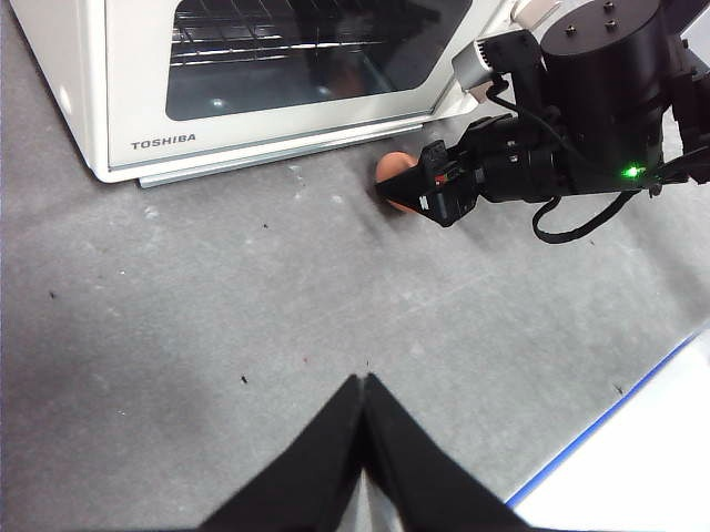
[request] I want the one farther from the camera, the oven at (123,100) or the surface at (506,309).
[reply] the surface at (506,309)
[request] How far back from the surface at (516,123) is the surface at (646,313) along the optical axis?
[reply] 16.4 cm
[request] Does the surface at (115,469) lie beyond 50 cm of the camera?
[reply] no
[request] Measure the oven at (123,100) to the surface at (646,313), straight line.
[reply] 49.4 cm
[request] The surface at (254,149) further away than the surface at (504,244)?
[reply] no
